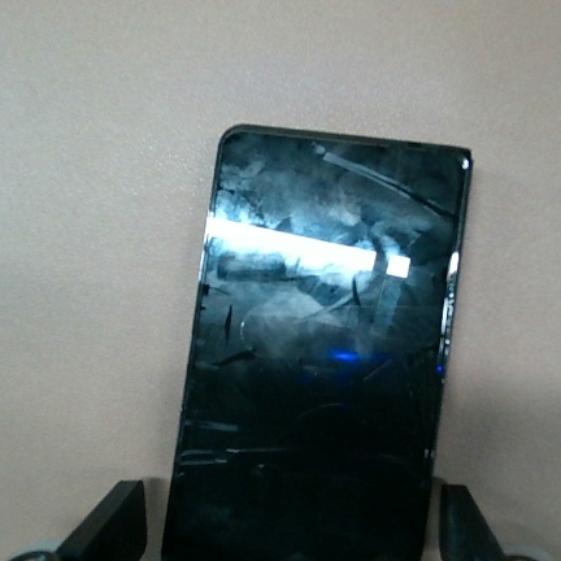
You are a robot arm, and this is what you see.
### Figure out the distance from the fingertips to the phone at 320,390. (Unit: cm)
~4.7 cm.

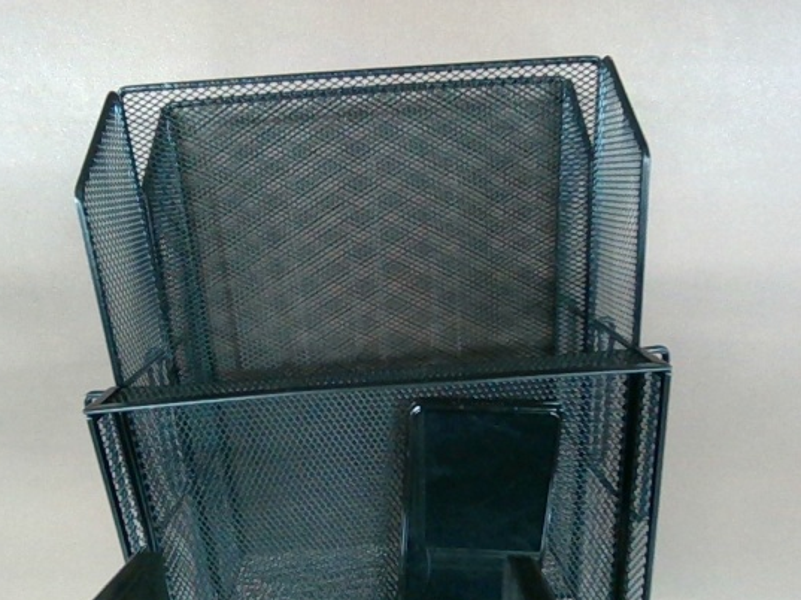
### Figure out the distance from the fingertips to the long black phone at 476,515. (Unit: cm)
~12.6 cm.

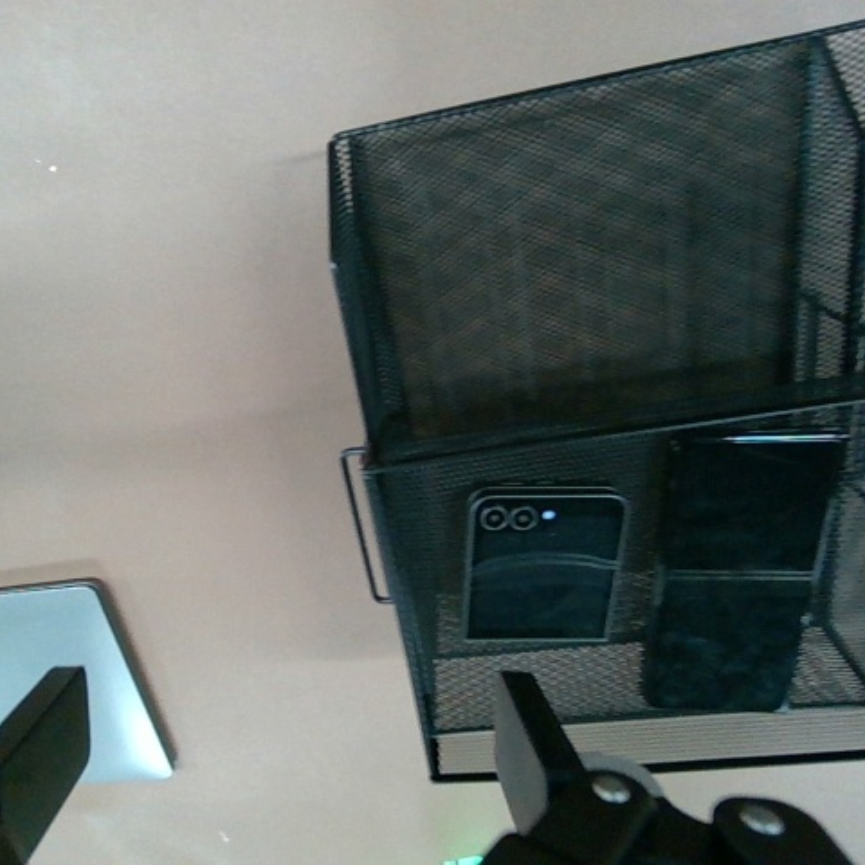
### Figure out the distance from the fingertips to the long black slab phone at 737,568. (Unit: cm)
~25.3 cm.

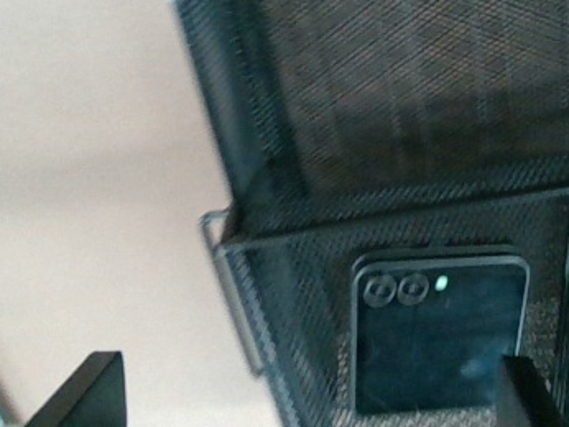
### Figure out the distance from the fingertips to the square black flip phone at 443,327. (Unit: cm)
~11.4 cm.

